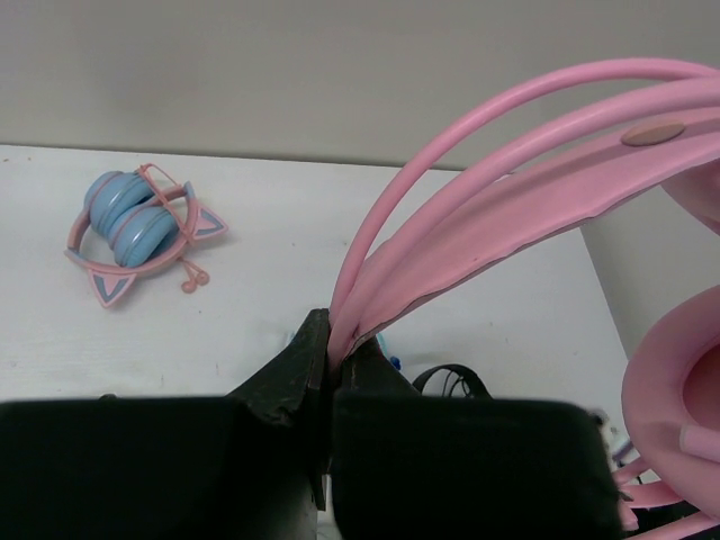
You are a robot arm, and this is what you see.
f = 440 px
Seen from the camera, the spot at x=2, y=115 lies at a depth of 52 centimeters.
In the real scene, the spot at x=18, y=183 and the spot at x=2, y=115 are separated by 8 centimeters, point to point.
From the lens, the spot at x=285, y=484 is about 6 centimeters away.
Of the spot at x=347, y=190 and the spot at x=446, y=226, the one sitting further away is the spot at x=347, y=190.
The spot at x=470, y=239 is at a depth of 10 centimeters.
